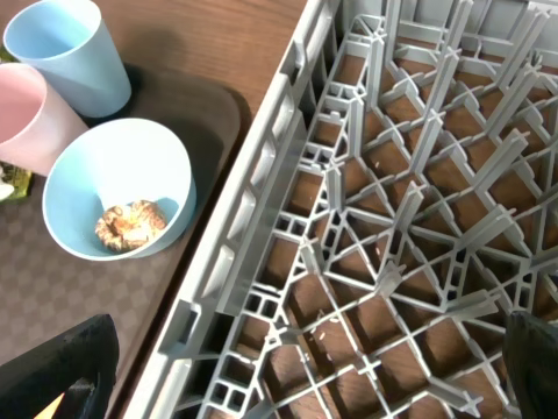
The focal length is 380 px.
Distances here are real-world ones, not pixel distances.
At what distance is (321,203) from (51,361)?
24.6 cm

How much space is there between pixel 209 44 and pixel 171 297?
264mm

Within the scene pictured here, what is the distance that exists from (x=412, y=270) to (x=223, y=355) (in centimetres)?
15.5

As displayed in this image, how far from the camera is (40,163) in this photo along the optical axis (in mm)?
335

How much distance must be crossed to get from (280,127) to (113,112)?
0.19 meters

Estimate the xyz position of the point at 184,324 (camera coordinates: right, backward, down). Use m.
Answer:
(-0.055, -0.229, 0.068)

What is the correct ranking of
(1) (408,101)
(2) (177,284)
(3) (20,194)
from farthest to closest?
1. (3) (20,194)
2. (1) (408,101)
3. (2) (177,284)

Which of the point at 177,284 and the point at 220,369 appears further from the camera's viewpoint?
the point at 177,284

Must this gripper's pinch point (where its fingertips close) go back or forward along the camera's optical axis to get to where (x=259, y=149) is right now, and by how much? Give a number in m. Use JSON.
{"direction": "forward", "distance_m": 0.154}

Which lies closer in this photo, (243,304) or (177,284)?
(243,304)

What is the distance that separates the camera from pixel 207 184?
34.3 cm

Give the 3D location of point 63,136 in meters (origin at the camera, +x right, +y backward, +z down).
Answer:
(-0.178, -0.327, -0.060)

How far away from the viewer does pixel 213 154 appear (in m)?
0.36

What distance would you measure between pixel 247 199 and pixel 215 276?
56 millimetres

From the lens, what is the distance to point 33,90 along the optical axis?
1.041 feet

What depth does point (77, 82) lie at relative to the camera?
1.074ft

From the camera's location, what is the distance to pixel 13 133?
0.32 metres

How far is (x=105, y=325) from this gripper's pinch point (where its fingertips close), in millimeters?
51

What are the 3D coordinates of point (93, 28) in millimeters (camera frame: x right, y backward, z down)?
(-157, -333, -154)

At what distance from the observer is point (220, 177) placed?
34.4cm

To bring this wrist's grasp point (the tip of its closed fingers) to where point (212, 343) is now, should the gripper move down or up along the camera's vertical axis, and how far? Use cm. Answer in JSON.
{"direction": "down", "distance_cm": 6.3}

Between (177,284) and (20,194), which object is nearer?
(177,284)

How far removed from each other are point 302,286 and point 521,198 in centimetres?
19.2

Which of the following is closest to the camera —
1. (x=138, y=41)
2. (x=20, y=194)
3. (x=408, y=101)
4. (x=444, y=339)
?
(x=444, y=339)

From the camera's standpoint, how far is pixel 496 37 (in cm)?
33.3

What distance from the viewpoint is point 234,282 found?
26.1cm

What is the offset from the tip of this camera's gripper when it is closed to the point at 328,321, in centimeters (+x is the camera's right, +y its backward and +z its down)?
(3.0, -19.5, 5.2)
